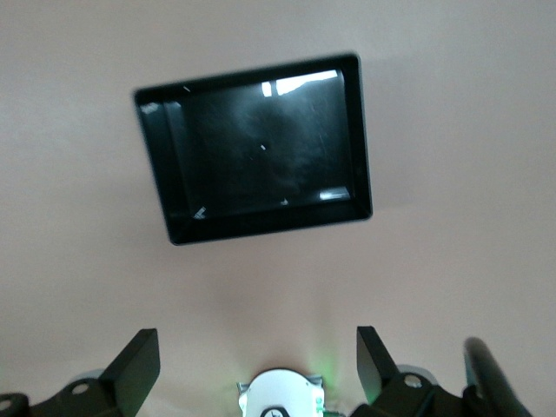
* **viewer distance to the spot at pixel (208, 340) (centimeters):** 71.2
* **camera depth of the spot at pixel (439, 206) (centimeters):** 60.1
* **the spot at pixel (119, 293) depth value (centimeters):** 68.6
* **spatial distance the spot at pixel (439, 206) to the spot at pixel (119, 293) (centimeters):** 64.6
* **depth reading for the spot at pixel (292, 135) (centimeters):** 57.6
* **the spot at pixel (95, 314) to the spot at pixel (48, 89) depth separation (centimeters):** 13.8
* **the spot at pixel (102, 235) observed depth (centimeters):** 64.8
